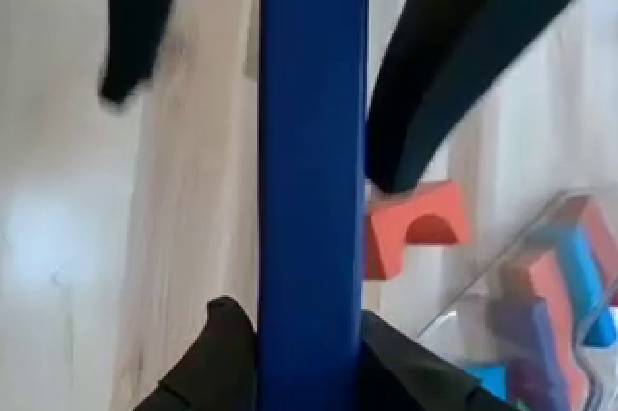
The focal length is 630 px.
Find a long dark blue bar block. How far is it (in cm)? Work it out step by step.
Location: (311, 224)
Endpoints: (259, 231), (361, 232)
Size in the image = sqrt((361 - 259)^2 + (232 - 231)^2) = 102 px
True size: about 1.4 cm
Distance = focal length * true size / size in the image = 630 * 1.4 / 102 = 8.6 cm
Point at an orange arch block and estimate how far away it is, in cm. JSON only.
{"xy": [414, 228], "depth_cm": 29.1}
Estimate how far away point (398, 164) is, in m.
0.089
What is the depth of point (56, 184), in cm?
21.9
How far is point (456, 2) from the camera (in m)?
0.084
